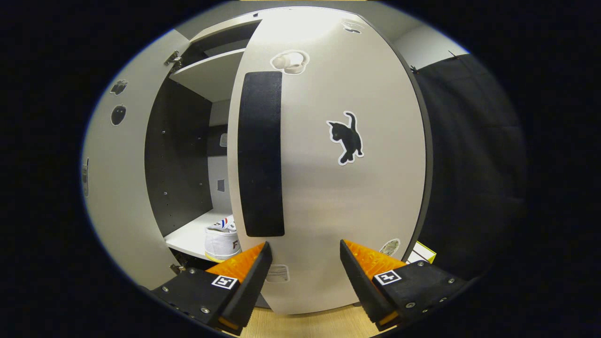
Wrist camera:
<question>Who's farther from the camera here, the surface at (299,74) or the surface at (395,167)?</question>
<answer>The surface at (395,167)</answer>
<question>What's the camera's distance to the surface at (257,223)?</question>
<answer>13.5 centimetres</answer>
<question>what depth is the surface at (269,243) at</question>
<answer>14.0 centimetres</answer>
